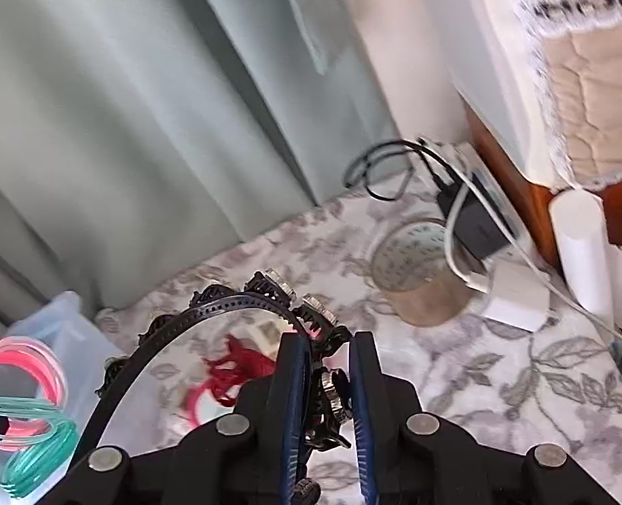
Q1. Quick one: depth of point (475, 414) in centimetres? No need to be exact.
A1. 29 cm

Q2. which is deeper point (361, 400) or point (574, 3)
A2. Point (574, 3)

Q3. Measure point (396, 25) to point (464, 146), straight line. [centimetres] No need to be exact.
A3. 16 cm

